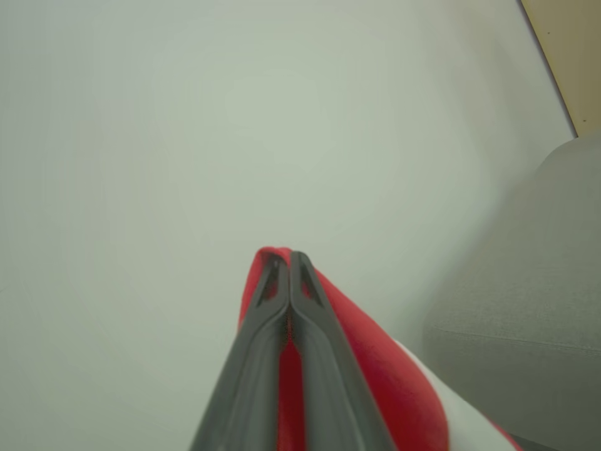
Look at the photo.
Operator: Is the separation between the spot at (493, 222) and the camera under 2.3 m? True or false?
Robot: true
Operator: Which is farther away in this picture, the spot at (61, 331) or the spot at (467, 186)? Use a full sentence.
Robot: Checking the spot at (61, 331) against the spot at (467, 186), the farther from the camera turns out to be the spot at (467, 186).
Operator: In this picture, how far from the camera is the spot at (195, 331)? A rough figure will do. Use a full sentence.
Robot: The distance between the lens and the spot at (195, 331) is 0.66 m.
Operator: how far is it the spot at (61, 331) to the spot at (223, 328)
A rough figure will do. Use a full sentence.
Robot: The distance of the spot at (61, 331) from the spot at (223, 328) is about 0.31 m.
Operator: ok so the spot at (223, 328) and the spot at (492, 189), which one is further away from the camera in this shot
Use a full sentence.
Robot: As for the spot at (223, 328) and the spot at (492, 189), the farther away is the spot at (492, 189).
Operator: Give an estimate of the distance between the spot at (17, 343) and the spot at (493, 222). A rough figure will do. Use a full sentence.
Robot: The spot at (17, 343) and the spot at (493, 222) are 1.44 m apart.
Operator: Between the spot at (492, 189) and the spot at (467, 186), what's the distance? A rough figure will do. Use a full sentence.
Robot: The spot at (492, 189) and the spot at (467, 186) are 0.16 m apart.
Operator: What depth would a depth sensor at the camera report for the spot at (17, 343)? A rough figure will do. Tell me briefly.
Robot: The spot at (17, 343) sits 0.46 m from the camera.
